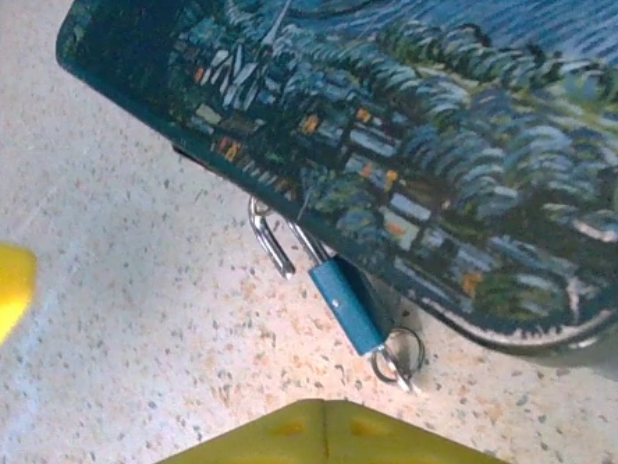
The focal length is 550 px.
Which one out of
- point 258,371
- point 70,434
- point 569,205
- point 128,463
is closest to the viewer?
point 569,205

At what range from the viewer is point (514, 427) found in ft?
0.409

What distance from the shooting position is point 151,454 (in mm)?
198

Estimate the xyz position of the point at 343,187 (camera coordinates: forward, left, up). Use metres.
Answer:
(0.079, -0.005, 0.006)

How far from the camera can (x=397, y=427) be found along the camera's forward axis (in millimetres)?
80

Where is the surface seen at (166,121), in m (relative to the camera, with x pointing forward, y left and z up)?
(0.113, 0.030, 0.023)

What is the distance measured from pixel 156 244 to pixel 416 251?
0.180 metres

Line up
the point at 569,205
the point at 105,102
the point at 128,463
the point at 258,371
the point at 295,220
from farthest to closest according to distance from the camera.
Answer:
1. the point at 105,102
2. the point at 128,463
3. the point at 258,371
4. the point at 295,220
5. the point at 569,205

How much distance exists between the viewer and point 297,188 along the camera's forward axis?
84 mm

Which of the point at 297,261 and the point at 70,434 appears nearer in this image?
the point at 297,261

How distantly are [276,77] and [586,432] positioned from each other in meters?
0.098

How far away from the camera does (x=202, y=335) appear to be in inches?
7.81

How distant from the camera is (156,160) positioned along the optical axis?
251mm

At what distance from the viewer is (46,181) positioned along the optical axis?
1.045ft

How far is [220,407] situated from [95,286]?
0.104m

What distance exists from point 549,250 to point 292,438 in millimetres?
43

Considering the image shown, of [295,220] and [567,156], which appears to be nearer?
[567,156]

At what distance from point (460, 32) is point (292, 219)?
3.6cm

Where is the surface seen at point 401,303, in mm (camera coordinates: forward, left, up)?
(152, -26, -20)

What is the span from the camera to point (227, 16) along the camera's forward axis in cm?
11.0

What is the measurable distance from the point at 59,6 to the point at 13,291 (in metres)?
0.324

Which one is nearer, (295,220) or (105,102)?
(295,220)

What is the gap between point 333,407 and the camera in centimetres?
8.7
